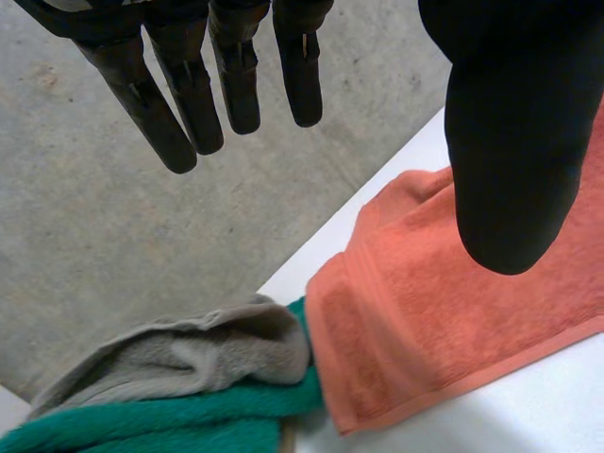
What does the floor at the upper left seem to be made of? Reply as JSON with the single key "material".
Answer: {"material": "concrete"}
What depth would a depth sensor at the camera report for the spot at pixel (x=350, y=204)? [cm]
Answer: Roughly 62.5 centimeters
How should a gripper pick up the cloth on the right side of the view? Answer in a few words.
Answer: Pinch a fold and lift
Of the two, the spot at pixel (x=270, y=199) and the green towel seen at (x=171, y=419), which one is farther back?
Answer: The spot at pixel (x=270, y=199)
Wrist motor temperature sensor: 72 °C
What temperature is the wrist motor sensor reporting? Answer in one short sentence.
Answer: The wrist motor sensor is reporting 72 °C.
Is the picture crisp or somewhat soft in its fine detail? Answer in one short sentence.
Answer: The picture is somewhat soft, with fine detail a little blurred.
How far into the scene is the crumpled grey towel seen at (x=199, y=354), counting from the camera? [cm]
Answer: Roughly 23.3 centimeters
